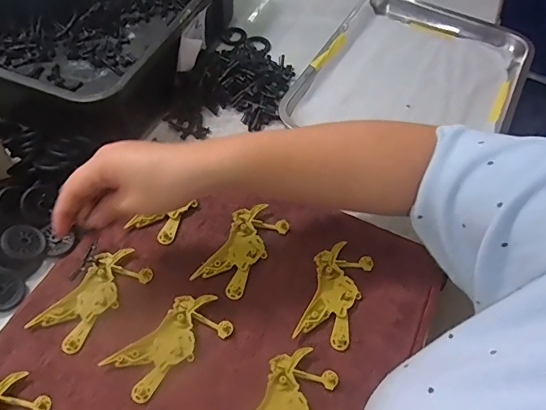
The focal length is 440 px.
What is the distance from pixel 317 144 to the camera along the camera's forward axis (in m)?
0.345

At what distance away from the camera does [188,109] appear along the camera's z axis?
557 mm

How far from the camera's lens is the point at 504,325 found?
267 mm

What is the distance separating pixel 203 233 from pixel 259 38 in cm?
34.3

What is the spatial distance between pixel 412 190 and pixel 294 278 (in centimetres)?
14.2

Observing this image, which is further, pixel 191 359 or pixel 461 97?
pixel 461 97

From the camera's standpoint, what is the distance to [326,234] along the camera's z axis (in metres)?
0.456

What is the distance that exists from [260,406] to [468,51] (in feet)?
1.920

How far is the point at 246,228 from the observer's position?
448mm

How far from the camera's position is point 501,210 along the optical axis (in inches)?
11.91

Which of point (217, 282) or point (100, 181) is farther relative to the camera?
point (217, 282)

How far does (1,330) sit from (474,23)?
72.8cm

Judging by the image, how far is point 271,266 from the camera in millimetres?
438

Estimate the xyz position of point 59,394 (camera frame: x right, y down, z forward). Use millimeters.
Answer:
(-177, 157, 364)

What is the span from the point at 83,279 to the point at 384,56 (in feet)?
1.677

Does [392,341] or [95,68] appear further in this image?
[95,68]

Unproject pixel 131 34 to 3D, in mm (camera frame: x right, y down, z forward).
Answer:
(-207, -250, 643)

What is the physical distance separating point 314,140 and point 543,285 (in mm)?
184

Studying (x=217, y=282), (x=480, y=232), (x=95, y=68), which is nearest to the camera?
(x=480, y=232)

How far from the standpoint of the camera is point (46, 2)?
2.051 ft

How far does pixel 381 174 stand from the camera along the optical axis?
1.197 ft

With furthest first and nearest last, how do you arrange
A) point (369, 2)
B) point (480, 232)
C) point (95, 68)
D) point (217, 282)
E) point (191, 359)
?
point (369, 2)
point (95, 68)
point (217, 282)
point (191, 359)
point (480, 232)

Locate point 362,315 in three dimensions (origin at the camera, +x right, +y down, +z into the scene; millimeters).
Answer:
(83, 102, 406)
